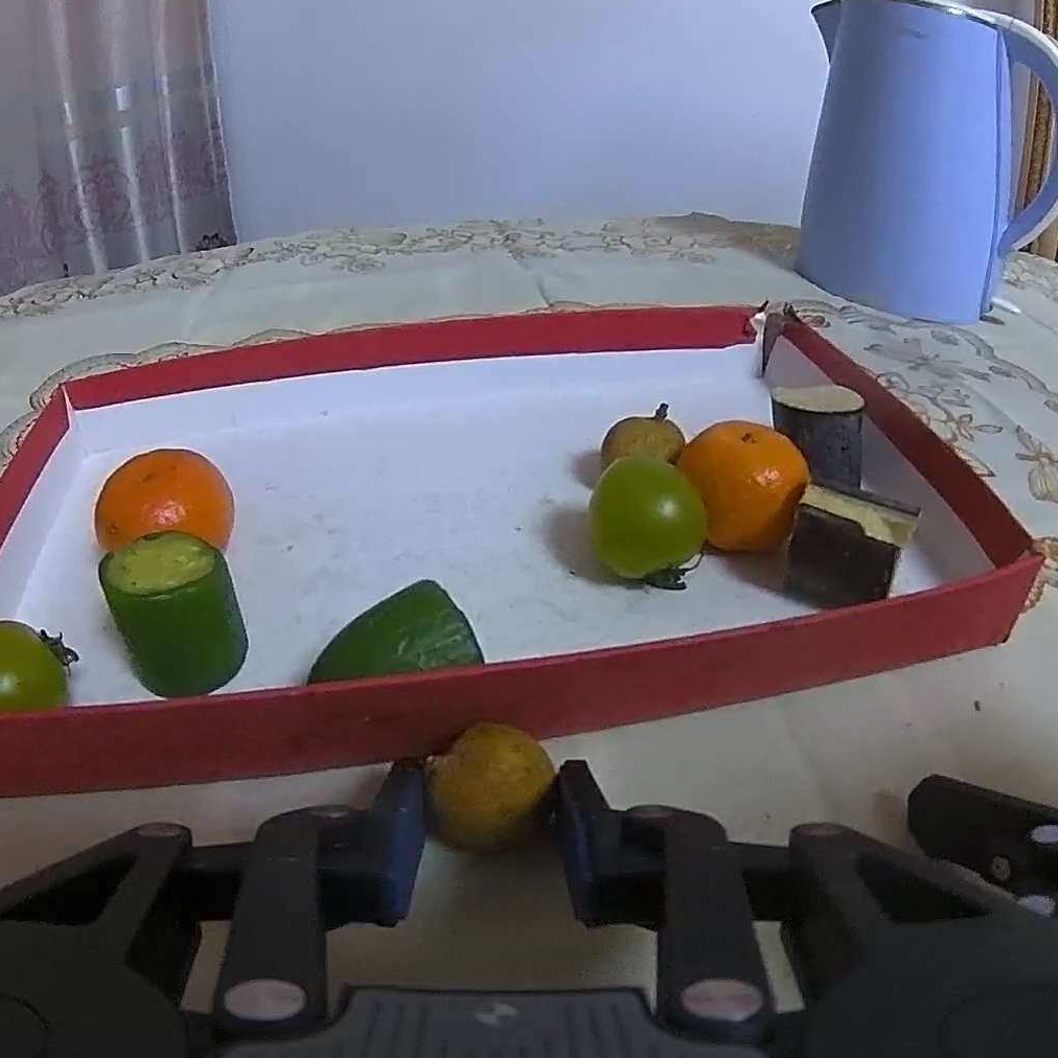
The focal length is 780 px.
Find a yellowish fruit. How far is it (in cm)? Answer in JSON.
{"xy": [491, 788], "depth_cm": 14.3}
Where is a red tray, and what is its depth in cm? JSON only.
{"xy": [267, 736], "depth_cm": 15.9}
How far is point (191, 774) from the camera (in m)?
0.166
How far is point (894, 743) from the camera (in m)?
0.179
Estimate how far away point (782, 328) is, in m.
0.318
